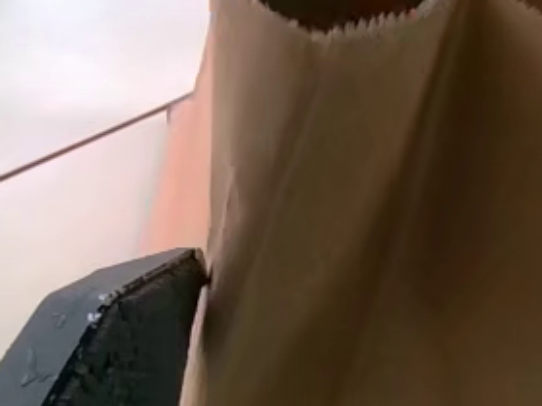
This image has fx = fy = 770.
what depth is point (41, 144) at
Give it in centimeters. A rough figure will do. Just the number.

28

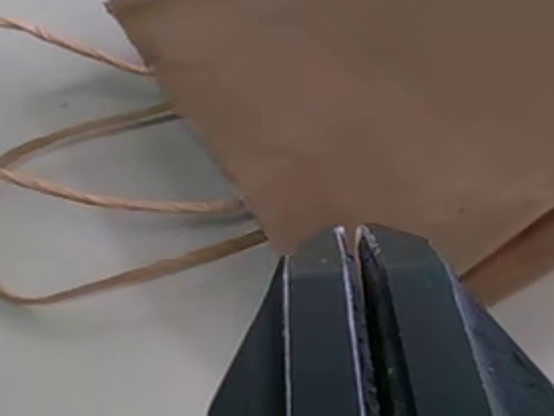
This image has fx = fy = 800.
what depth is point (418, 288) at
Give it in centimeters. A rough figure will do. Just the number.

8

